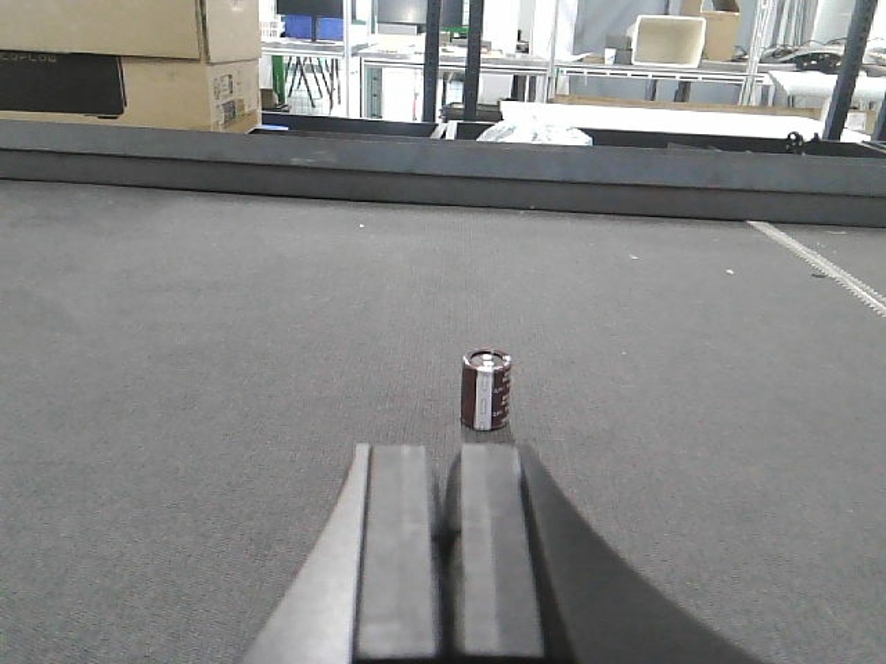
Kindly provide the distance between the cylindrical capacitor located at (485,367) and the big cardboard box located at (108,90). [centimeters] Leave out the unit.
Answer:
73.6
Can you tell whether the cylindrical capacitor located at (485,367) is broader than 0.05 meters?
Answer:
No.
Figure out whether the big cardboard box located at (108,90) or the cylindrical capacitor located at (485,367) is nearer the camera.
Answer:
cylindrical capacitor
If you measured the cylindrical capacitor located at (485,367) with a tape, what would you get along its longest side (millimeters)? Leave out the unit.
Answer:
48
